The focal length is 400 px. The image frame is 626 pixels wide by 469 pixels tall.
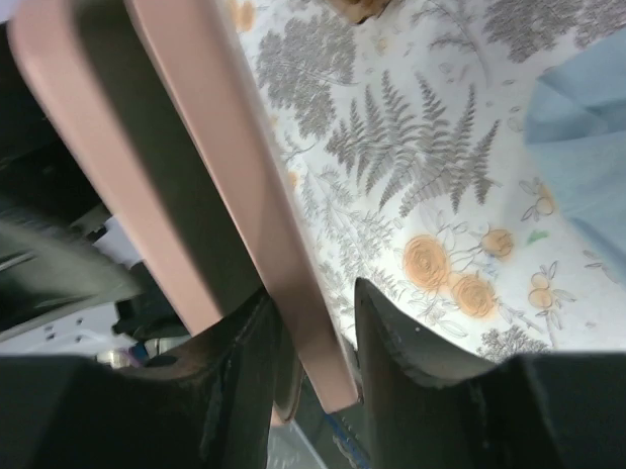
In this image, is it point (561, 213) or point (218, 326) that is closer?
point (218, 326)

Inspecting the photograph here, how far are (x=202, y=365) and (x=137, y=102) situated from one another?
0.070 meters

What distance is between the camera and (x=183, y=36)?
3.36 inches

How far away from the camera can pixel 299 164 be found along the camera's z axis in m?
0.384

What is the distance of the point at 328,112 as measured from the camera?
34.0 centimetres

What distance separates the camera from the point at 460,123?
242 millimetres

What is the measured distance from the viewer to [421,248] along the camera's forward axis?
280 millimetres

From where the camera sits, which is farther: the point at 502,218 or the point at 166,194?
the point at 502,218

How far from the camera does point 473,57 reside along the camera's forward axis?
229 mm

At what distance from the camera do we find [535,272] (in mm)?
218

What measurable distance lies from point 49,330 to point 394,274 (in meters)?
0.364

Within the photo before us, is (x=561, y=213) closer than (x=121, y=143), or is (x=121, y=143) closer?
(x=121, y=143)

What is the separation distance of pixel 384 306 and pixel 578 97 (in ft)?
0.528

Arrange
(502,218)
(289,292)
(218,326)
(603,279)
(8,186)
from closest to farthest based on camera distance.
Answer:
(218,326) < (289,292) < (8,186) < (603,279) < (502,218)

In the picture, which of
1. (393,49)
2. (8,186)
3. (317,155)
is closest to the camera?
(8,186)

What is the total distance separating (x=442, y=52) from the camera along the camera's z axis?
245 mm

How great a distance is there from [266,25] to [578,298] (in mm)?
363

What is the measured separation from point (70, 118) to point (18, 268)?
66 millimetres

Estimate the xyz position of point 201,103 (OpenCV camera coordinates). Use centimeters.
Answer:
(-2.6, -3.1, 9.3)

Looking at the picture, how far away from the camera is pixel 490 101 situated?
22.5 centimetres

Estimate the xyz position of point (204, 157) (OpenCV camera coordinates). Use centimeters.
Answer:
(-2.7, -2.0, 10.1)

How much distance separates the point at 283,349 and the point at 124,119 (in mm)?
85

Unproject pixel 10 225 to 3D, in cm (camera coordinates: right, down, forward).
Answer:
(-9.1, -0.3, 11.9)
